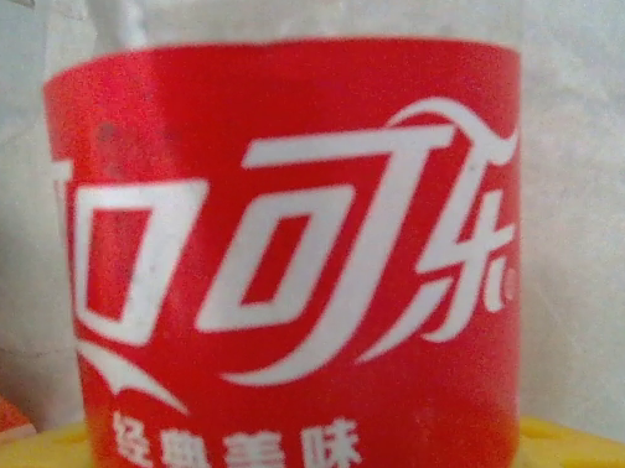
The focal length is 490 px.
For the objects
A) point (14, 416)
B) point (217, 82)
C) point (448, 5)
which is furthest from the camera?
point (14, 416)

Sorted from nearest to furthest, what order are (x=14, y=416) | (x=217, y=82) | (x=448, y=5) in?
(x=217, y=82), (x=448, y=5), (x=14, y=416)

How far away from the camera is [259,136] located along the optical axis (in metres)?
0.045

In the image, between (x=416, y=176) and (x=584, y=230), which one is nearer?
(x=416, y=176)

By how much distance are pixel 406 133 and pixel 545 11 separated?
0.057 metres

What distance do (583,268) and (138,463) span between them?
0.084 meters

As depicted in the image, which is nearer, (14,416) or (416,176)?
(416,176)

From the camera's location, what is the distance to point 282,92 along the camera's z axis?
0.045 m

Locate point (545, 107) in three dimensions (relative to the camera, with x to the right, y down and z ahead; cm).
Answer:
(4.2, -2.3, 9.0)

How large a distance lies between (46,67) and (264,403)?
91 mm

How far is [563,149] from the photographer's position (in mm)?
90

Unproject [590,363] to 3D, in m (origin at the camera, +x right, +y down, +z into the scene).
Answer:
(0.055, 0.025, 0.096)

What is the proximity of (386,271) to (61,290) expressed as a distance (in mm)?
95

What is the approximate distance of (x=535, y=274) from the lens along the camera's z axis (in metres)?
0.095

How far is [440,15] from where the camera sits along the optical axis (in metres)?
0.084

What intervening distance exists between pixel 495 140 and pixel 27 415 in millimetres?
131

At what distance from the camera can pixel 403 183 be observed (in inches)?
1.93

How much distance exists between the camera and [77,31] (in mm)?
103

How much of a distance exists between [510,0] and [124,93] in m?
0.072

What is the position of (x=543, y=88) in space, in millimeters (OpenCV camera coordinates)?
(41, -26, 89)

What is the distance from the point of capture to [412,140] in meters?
0.049

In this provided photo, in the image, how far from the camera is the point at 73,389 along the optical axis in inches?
4.68

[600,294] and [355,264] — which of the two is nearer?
[355,264]
